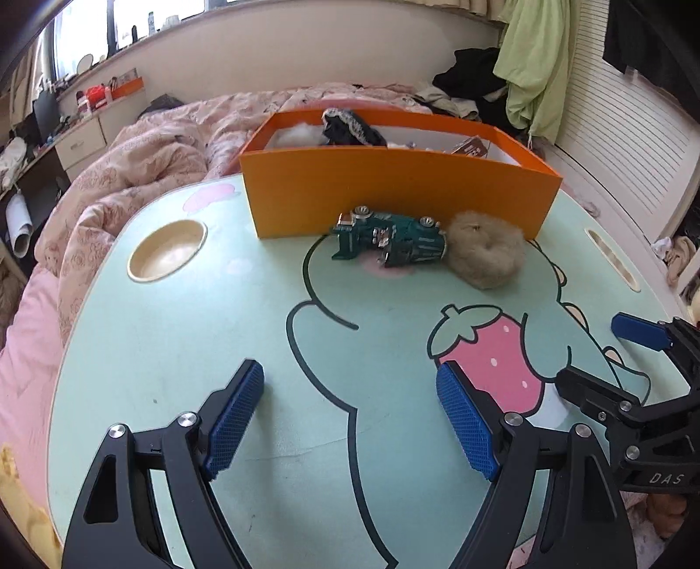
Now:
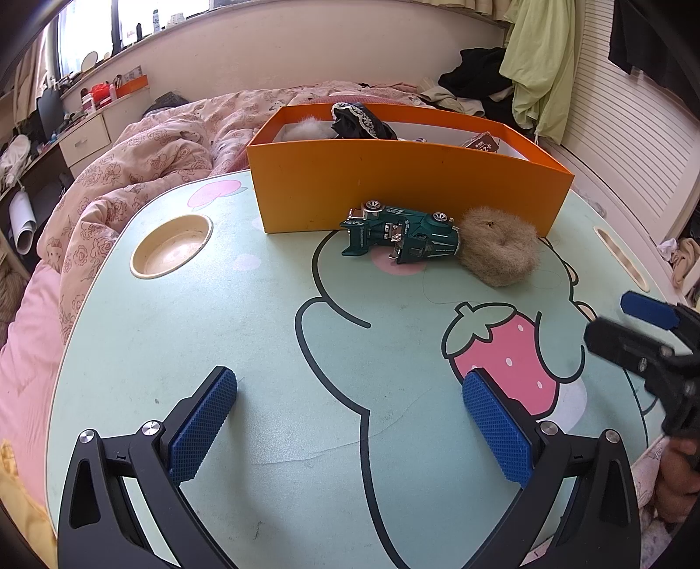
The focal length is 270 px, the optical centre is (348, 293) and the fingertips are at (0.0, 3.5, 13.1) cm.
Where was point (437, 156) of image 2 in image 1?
[425, 162]
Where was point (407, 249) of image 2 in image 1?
[395, 253]
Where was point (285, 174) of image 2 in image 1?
[276, 183]
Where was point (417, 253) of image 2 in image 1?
[404, 257]
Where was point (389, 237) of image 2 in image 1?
[377, 242]
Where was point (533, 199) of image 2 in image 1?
[521, 203]
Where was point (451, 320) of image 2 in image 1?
[437, 322]
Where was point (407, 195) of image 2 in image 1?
[396, 200]
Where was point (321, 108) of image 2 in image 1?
[312, 114]
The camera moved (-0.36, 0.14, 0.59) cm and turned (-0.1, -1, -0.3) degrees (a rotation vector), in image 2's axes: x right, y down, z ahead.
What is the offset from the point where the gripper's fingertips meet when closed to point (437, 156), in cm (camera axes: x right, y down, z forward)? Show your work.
In image 1: (425, 162)
Lens distortion: too large to triangulate
Estimated depth ≈ 13.8 cm
Right of the camera ≈ 5.3 cm
Down from the camera ≈ -8.1 cm
Offset = (right, down, depth) - fingertips = (5.3, -8.1, 13.8) - (0.0, 3.5, 13.1) = (5.3, -11.6, 0.7) cm
Between the fingers? no
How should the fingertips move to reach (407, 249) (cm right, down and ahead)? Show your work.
In image 1: (395, 253)
Lens distortion: small
Corrected for the turn = (395, 253) rotated by (0.1, 1, 0.3) degrees = (400, 253)
Parallax in x = 400 - 407 = -7 px, too small to triangulate
Estimated depth ≈ 15.2 cm
Right of the camera = (x - centre x) · depth / focal length = (407 - 348) · 15.2 / 270 = 3.3 cm
Down from the camera = (y - centre y) · depth / focal length = (249 - 293) · 15.2 / 270 = -2.5 cm
Offset = (right, down, depth) - fingertips = (3.3, -2.5, 15.2) - (0.0, 3.5, 13.1) = (3.3, -6.0, 2.1) cm
Between the fingers? no
